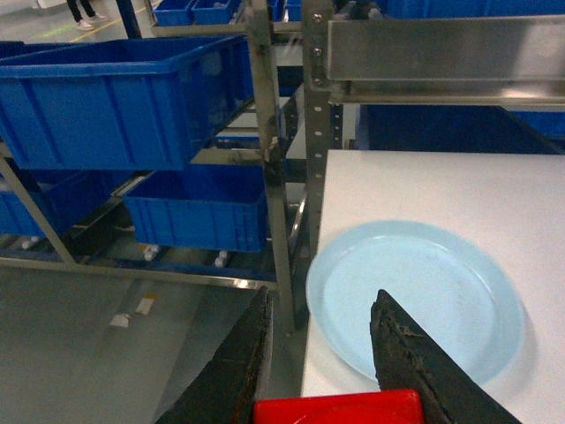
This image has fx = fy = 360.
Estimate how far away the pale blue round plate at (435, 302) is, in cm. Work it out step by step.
Actual size ≈ 18.7 cm
Edges: (306, 300), (520, 304)
Apparent size = sqrt((520 - 306)^2 + (304 - 300)^2) = 214 px
Depth = focal length * actual size / apparent size = 360 * 18.7 / 214 = 31.5 cm
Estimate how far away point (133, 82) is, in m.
0.527
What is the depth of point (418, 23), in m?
0.414
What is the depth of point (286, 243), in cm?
87.7
